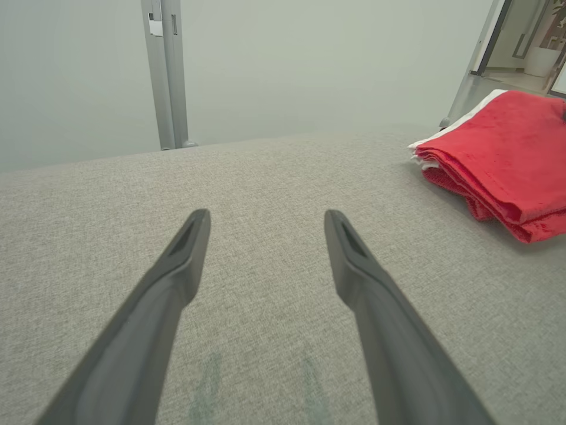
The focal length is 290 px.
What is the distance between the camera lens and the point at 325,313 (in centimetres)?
17.8

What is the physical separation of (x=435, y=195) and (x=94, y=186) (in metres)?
0.346

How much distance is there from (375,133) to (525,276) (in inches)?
12.41

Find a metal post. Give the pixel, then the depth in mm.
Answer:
[173,71], 572 mm

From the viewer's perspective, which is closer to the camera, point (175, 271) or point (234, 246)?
point (175, 271)

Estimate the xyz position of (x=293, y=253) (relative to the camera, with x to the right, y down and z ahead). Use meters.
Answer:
(0.008, 0.030, 0.213)

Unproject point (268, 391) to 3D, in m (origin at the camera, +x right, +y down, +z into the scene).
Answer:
(-0.007, 0.086, 0.140)

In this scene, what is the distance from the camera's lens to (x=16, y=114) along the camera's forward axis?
46.4 centimetres

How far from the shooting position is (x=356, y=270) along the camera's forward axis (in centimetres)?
8.2

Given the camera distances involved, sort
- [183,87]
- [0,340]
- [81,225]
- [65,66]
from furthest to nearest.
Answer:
[183,87]
[65,66]
[81,225]
[0,340]

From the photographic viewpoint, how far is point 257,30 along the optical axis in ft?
2.008

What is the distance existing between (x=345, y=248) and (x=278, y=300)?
0.338 feet

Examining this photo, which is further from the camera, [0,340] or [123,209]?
[123,209]

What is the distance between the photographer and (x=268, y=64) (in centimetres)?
66.6

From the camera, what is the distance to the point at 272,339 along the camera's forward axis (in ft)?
0.525

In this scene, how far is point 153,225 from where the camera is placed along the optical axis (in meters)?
0.218

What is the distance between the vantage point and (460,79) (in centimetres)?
101.7

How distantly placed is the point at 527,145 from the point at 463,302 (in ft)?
0.703
